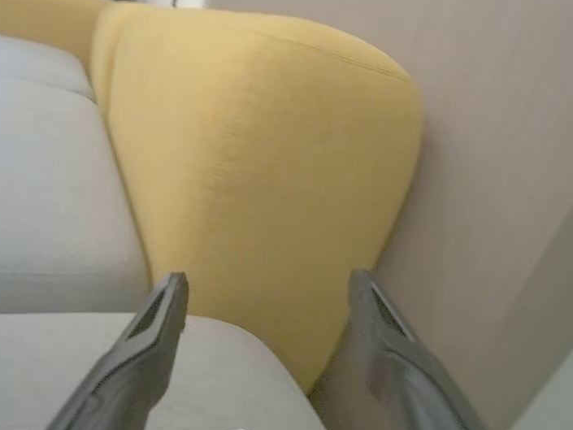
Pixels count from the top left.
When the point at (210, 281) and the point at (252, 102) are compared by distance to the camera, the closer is the point at (252, 102).
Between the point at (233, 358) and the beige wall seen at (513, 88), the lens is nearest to the point at (233, 358).
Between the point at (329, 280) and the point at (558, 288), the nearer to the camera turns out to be the point at (558, 288).
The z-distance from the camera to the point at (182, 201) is fifty-one centimetres.
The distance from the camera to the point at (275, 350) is fifty-eight centimetres.
